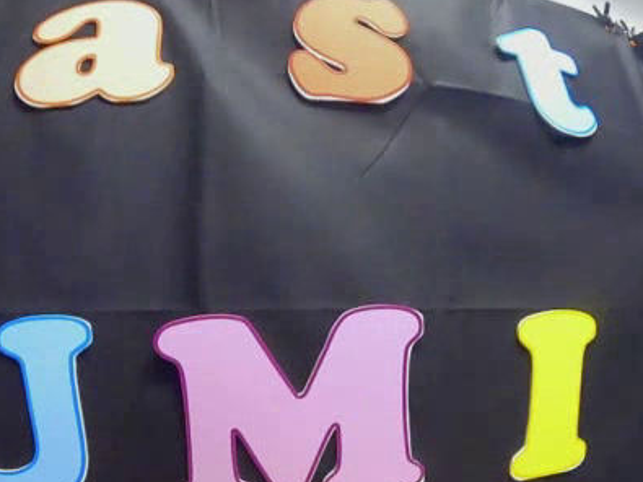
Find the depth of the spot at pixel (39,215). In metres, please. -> Looks like 0.540 metres.
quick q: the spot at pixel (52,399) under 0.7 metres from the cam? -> yes
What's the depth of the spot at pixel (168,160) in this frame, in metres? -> The camera is 0.579 metres from the spot at pixel (168,160).
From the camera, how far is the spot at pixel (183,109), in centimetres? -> It's roughly 59.4 centimetres from the lens.
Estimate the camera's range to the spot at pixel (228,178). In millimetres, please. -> About 587 millimetres from the camera.
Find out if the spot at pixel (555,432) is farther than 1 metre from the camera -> no
